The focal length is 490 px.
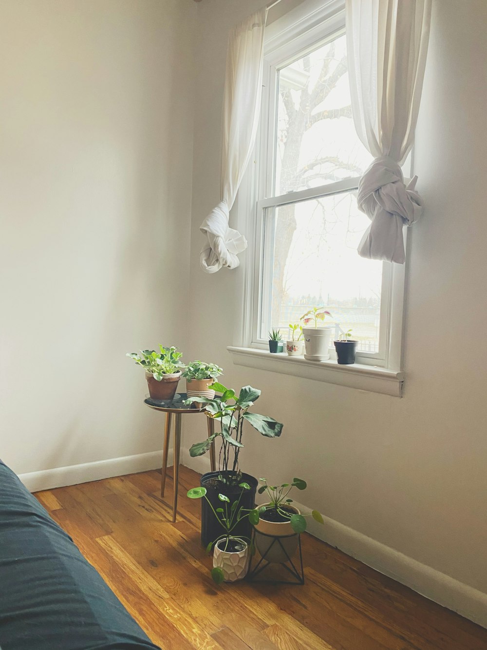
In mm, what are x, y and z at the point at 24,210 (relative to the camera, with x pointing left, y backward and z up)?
(1150, -2562, 600)

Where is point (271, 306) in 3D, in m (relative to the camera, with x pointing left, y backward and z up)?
(-0.15, -2.69, 0.10)

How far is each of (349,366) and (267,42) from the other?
1.81 m

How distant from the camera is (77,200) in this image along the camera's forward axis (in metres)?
2.73

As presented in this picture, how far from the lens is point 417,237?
186 cm

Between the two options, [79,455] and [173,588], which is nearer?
[173,588]

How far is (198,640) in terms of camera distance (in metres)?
1.55

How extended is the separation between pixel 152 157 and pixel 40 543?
249 centimetres

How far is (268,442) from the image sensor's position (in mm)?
2531

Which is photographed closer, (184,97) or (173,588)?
(173,588)

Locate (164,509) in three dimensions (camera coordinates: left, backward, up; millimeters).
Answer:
(404, -2510, -948)

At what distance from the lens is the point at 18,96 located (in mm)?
2521

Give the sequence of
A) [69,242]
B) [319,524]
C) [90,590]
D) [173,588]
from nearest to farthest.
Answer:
[90,590] → [173,588] → [319,524] → [69,242]

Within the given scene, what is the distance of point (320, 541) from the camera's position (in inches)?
87.4

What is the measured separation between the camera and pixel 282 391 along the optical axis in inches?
95.9

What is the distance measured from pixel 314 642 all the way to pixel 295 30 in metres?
2.65

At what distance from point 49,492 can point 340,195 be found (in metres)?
2.19

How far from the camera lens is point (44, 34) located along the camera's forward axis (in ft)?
8.45

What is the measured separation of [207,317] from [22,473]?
1351 millimetres

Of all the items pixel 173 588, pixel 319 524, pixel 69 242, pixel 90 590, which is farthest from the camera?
pixel 69 242

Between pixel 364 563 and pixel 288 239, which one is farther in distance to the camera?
pixel 288 239

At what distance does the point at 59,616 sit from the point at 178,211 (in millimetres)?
2646

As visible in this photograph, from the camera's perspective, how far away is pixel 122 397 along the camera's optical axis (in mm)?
2975
